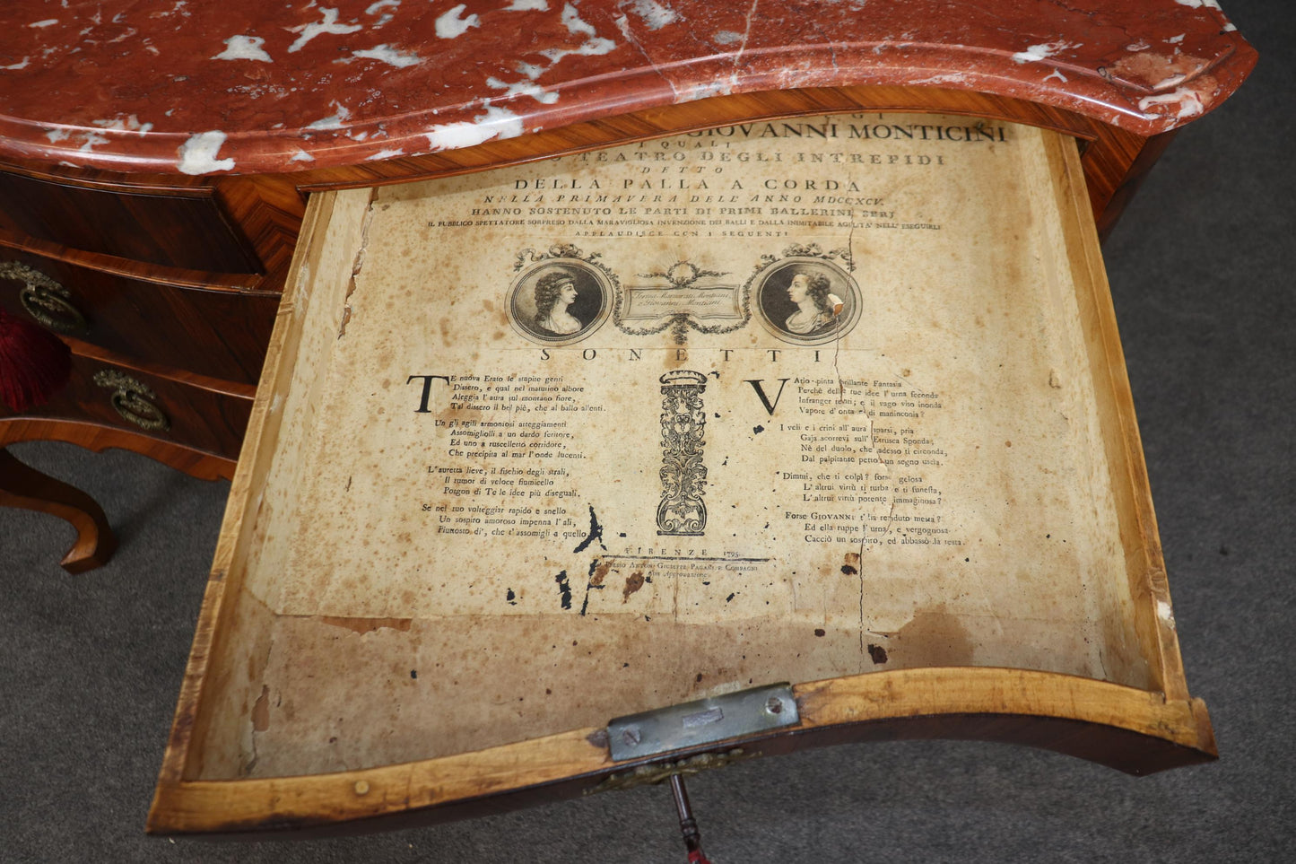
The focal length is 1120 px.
Sanity check: how long is the open drawer really?

around 490 millimetres

Guess how far the open drawer is from the lens.

around 595 millimetres

